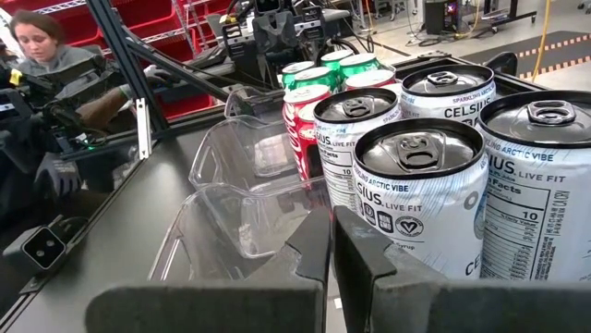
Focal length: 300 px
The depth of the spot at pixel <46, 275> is 0.369 m.
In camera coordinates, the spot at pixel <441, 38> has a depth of 3.936 m.
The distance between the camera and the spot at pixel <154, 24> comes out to 1.919 m.
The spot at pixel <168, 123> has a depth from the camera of 0.760 m.
